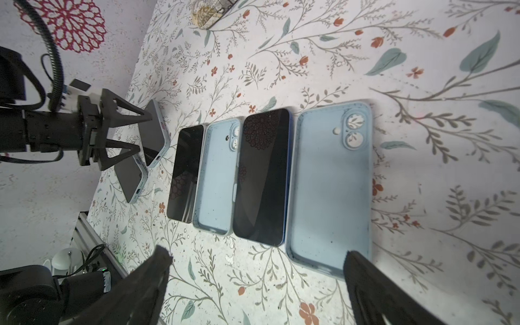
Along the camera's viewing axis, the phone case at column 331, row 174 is 18.1 cm out.
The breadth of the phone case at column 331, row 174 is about 7.6 cm.
